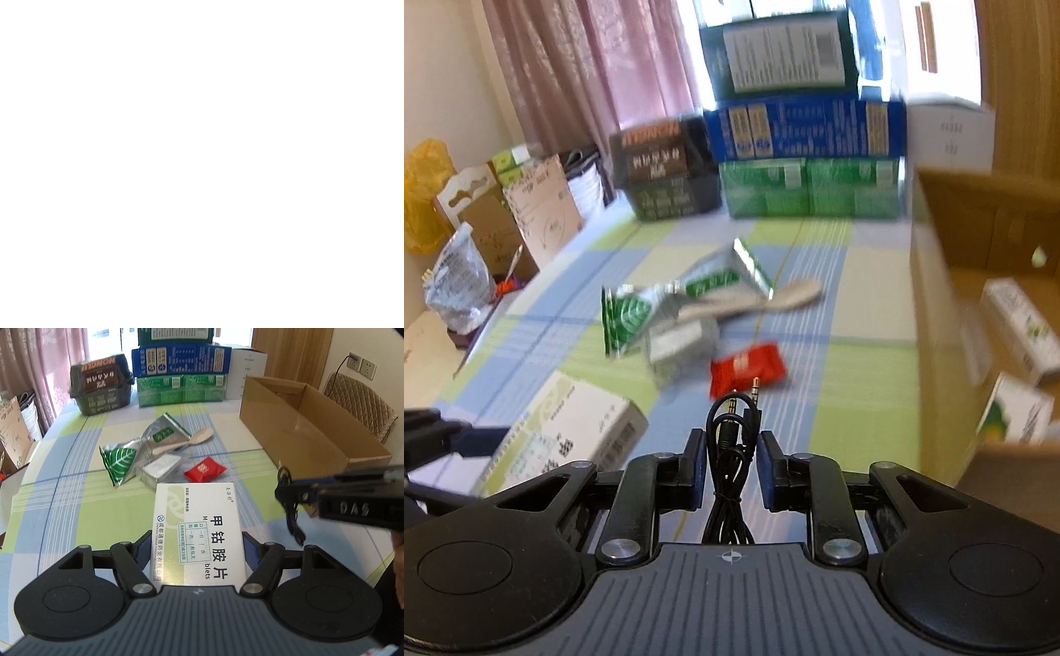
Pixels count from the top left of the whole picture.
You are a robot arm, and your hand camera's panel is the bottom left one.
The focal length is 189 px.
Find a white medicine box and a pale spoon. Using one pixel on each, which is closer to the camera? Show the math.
White medicine box: pixel (199, 530), depth ≈ 13.8 cm
Pale spoon: pixel (191, 441), depth ≈ 39.3 cm
Comparison: 13.8 < 39.3
Closer: white medicine box
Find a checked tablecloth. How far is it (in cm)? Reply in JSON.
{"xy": [75, 484], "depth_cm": 30.8}
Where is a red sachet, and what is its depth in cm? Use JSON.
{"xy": [205, 469], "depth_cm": 32.1}
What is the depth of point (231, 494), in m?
0.157
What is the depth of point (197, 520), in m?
0.142
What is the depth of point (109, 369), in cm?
39.6
